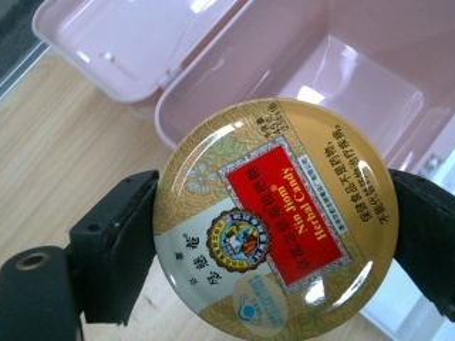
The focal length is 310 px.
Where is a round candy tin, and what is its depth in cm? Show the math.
Location: (275, 216)
Edges: (154, 218), (397, 218)
Span in pixels = 397 − 154 = 243 px
True span ≈ 6.6 cm
Distance = focal length × true span ÷ span in pixels = 310 × 6.6 ÷ 243 = 8.4 cm
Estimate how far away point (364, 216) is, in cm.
8.2
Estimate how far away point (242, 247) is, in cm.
8.3
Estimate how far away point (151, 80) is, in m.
0.241
